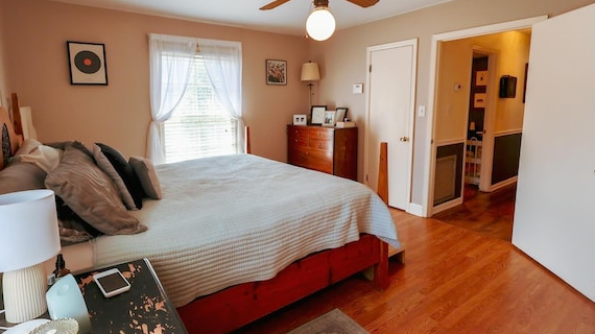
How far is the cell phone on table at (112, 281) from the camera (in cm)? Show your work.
Edges: (98, 287), (126, 277)
Actual span ≈ 11.0 cm
Span in the image = √((126 - 98)² + (287 - 277)²) = 30 px
Focal length ≈ 310 px
Distance from the camera = focal length · actual span / span in the image = 310 · 11.0 / 30 = 113.7 cm
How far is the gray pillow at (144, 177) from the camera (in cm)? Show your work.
Edges: (136, 156), (158, 199)
Actual span ≈ 31.1 cm
Span in the image = √((158 - 136)² + (199 - 156)²) = 48 px
Distance from the camera = focal length · actual span / span in the image = 310 · 31.1 / 48 = 200.9 cm
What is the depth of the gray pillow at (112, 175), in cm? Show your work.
Edges: (91, 144), (136, 210)
Actual span ≈ 47.1 cm
Span in the image = √((136 - 91)² + (210 - 144)²) = 80 px
Distance from the camera = focal length · actual span / span in the image = 310 · 47.1 / 80 = 182.5 cm
